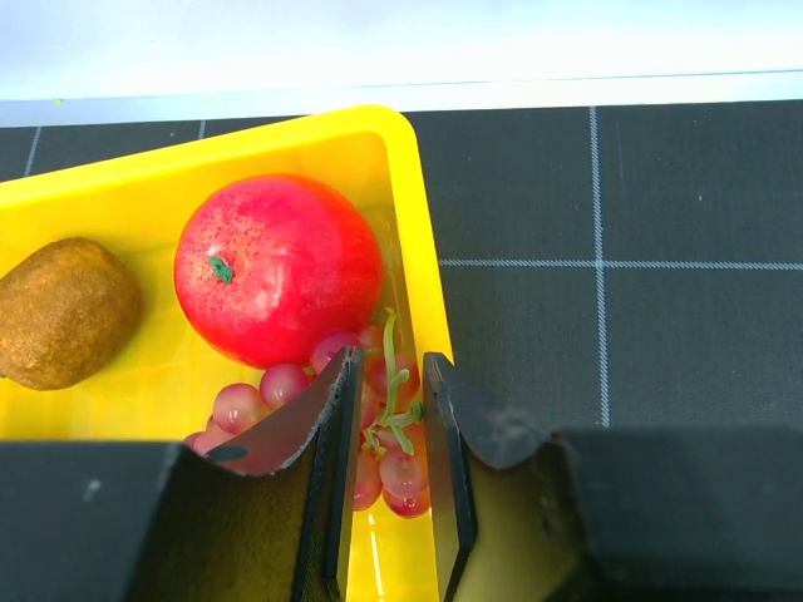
[request] how far to the brown fruit from the fingertips
[reply] About 15.0 cm from the brown fruit.
[request] Estimate how far the yellow bin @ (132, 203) sits to the left or right of the gripper tips.
[reply] Maybe 11.3 cm left.
[request] What's the along-axis gap between the gripper tips and the yellow bin?
[reply] 8.9 cm or so.
